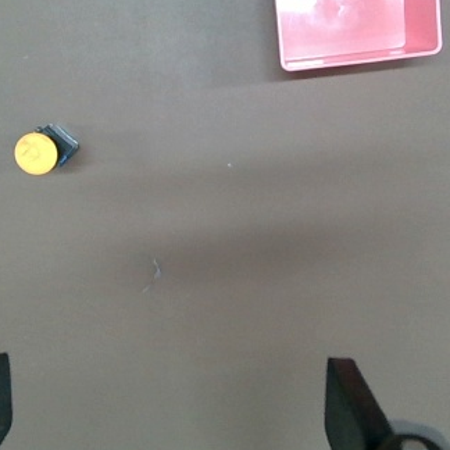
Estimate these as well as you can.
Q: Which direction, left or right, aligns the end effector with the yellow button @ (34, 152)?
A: left
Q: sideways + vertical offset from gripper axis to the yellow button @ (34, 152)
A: 14.5 centimetres left; 4.3 centimetres up
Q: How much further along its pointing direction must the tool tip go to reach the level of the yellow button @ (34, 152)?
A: 33.4 centimetres
